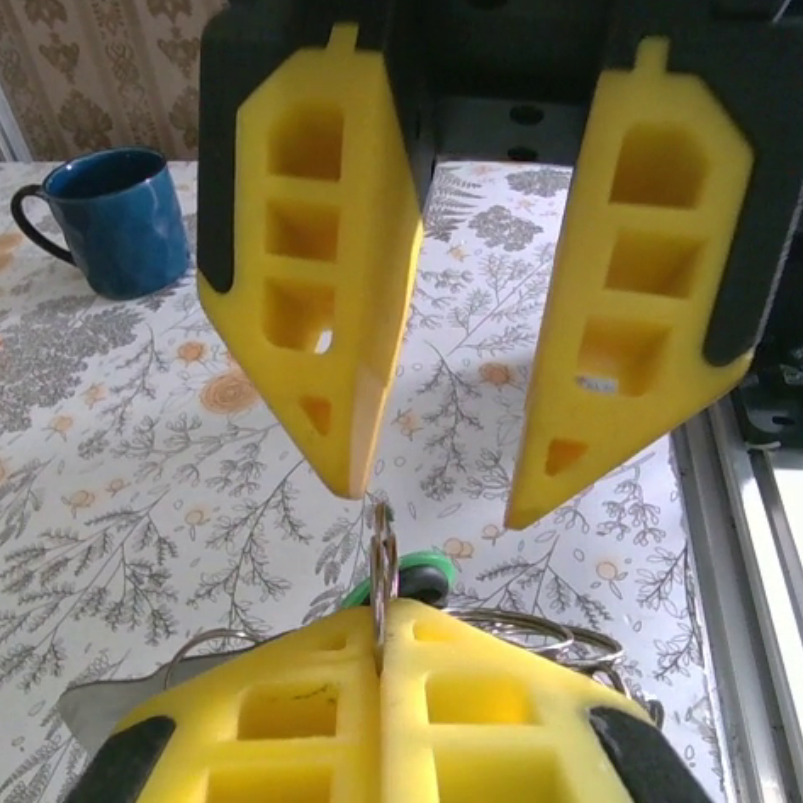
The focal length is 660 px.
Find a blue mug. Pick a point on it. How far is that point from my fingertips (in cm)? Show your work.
Where the fingertips would meet: pixel (381, 638), depth ≈ 9.4 cm
Blue mug: pixel (112, 199), depth ≈ 44.1 cm
Forward = object depth - fingertip depth = 44.1 - 9.4 = 34.7 cm
Right of the fingertips ≈ -17.3 cm
Down from the fingertips ≈ -16.6 cm
Total distance = √(forward² + right² + down²) = √(34.7² + (-17.3)² + (-16.6)²) = 42.2 cm
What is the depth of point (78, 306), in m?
0.501
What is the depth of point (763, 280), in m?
0.081
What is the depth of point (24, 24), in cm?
69.3
